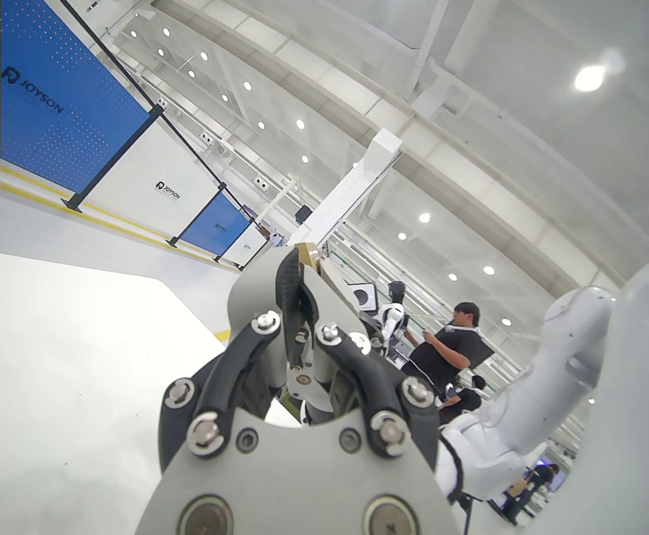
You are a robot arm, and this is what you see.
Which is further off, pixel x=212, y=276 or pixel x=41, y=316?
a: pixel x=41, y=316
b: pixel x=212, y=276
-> b
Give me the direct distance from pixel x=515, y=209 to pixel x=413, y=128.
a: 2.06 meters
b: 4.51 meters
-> a
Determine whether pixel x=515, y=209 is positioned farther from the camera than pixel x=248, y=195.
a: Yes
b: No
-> b
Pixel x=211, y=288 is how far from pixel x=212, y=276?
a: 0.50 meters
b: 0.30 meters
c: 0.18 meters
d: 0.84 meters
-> a
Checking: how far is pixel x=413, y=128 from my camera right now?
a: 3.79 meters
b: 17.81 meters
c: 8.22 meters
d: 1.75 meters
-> a
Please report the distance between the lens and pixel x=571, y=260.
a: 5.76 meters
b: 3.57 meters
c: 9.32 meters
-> b
